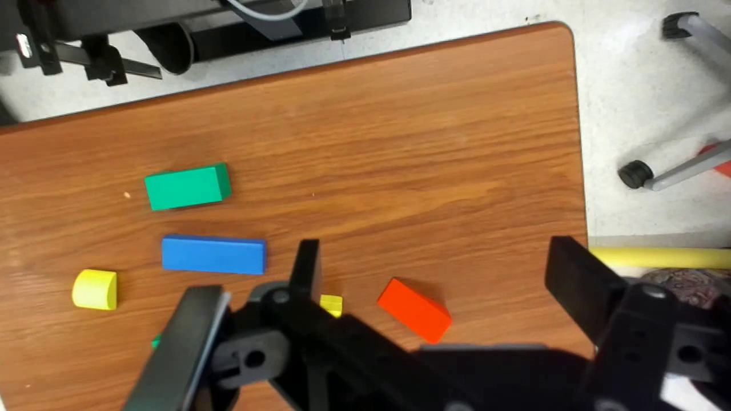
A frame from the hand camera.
Looking at the picture, what's the actual width of the green block near (199, 186)?
Options: 3 centimeters | 5 centimeters | 18 centimeters | 10 centimeters
3 centimeters

